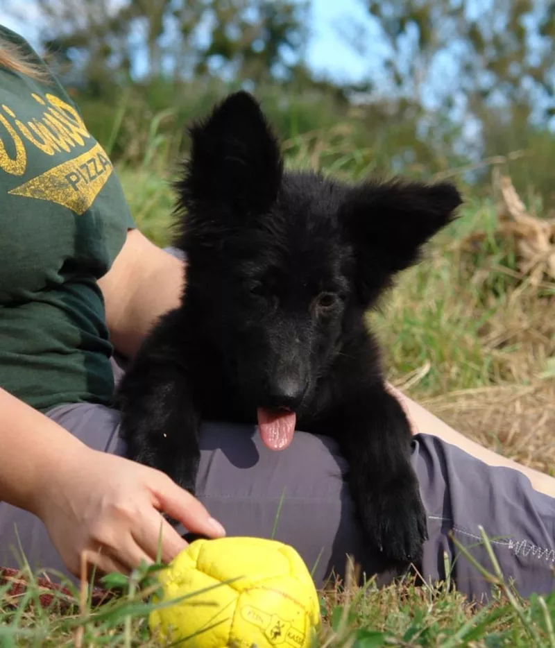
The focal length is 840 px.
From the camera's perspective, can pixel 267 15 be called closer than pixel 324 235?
No

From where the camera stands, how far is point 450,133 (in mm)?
9109

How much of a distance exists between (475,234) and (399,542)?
3940mm

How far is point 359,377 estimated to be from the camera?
7.72ft

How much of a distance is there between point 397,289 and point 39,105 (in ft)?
10.2

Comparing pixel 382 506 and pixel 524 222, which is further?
pixel 524 222

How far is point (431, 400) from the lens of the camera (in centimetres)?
420

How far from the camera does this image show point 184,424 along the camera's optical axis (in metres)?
2.09

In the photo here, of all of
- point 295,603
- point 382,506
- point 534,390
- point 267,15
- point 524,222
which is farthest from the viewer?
point 267,15

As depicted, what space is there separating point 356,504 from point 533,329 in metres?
3.25

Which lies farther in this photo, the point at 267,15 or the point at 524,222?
the point at 267,15

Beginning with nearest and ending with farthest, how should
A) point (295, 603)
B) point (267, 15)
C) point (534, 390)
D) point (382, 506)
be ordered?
point (295, 603) → point (382, 506) → point (534, 390) → point (267, 15)

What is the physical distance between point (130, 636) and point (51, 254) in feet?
3.76

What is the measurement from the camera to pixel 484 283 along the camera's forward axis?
213 inches

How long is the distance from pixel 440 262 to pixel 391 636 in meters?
4.27

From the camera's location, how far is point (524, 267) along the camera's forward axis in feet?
17.2

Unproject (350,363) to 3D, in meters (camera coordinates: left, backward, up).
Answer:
(-0.21, -2.37, -0.11)

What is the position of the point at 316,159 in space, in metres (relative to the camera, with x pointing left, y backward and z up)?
(-0.31, -6.53, 1.29)

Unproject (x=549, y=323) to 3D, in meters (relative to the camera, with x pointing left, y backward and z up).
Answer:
(-1.63, -4.99, 0.00)

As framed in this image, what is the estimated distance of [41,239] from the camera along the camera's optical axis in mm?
2223

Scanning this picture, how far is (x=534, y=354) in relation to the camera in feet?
16.1

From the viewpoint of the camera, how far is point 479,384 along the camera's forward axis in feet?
14.6

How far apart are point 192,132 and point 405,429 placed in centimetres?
97
